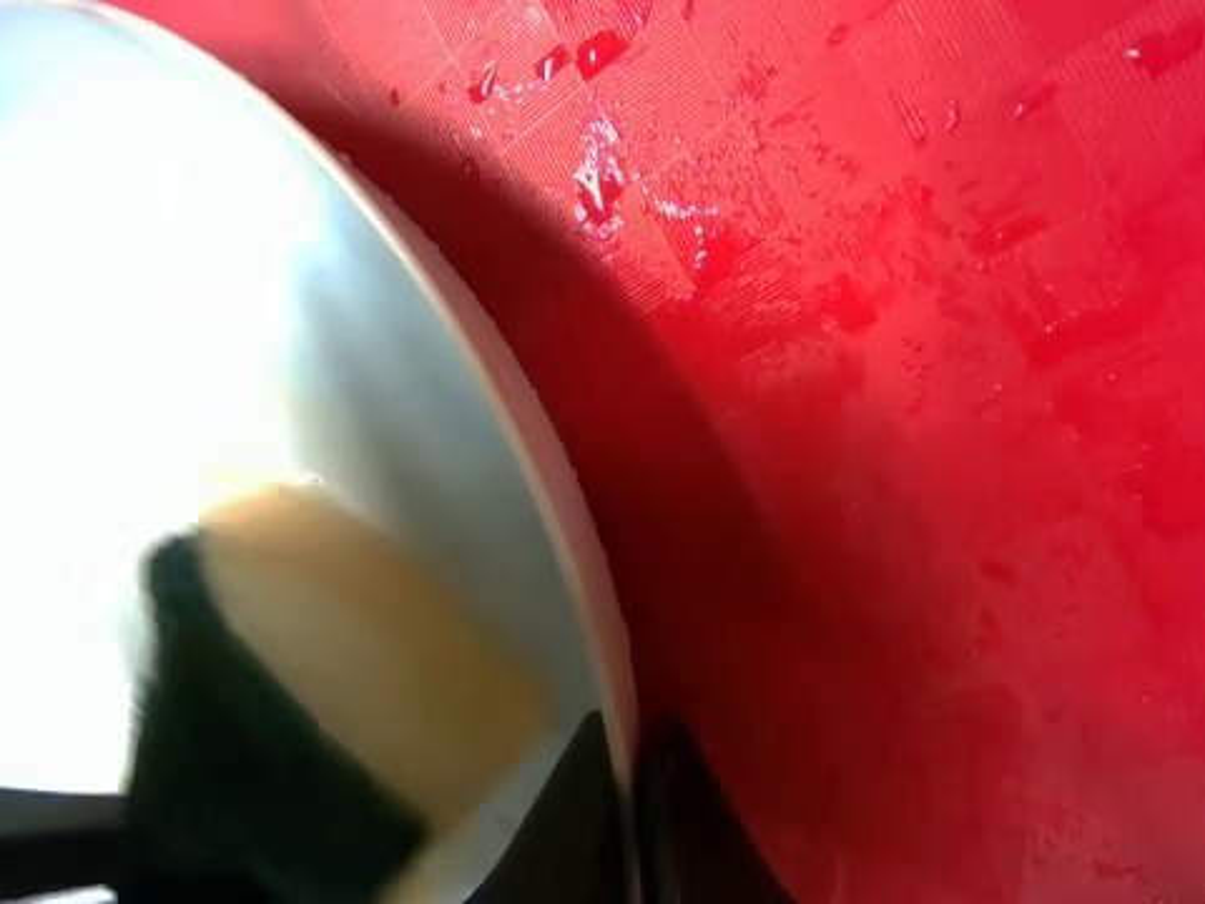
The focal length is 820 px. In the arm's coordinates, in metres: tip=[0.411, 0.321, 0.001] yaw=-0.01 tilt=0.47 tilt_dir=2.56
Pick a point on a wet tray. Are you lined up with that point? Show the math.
Wet tray: pixel (917, 377)
Where the gripper would land: (647, 727)
Offset right in the picture: about 0.029 m
Offset up in the picture: about 0.043 m
Picture right, in the arm's axes = (cos(yaw), sin(yaw)) = (cos(-0.01), sin(-0.01)) = (1.000, -0.010)
Picture up, in the arm's axes = (-sin(yaw), cos(yaw)) = (0.010, 1.000)
Move = offset right * picture right + offset up * picture up = 0.029 * (1.000, -0.010) + 0.043 * (0.010, 1.000) = (0.029, 0.043) m
New position = tip + move = (0.411, 0.321) + (0.029, 0.043) = (0.440, 0.364) m
Length of the move = sqrt(0.029^2 + 0.043^2) = 0.052 m
Lined up (within 0.02 m)? 0.052 >= 0.02, so no
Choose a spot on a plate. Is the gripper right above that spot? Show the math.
Plate: pixel (111, 327)
Where the gripper would land: (647, 727)
Offset right in the picture: about -0.086 m
Offset up in the picture: about 0.046 m
Picture right, in the arm's axes = (cos(yaw), sin(yaw)) = (cos(-0.01), sin(-0.01)) = (1.000, -0.010)
Picture up, in the arm's axes = (-sin(yaw), cos(yaw)) = (0.010, 1.000)
Move = offset right * picture right + offset up * picture up = -0.086 * (1.000, -0.010) + 0.046 * (0.010, 1.000) = (-0.086, 0.047) m
New position = tip + move = (0.411, 0.321) + (-0.086, 0.047) = (0.325, 0.368) m
Length of the move = sqrt((-0.086)^2 + 0.047^2) = 0.098 m
Lined up (within 0.02 m)? 0.098 >= 0.02, so no
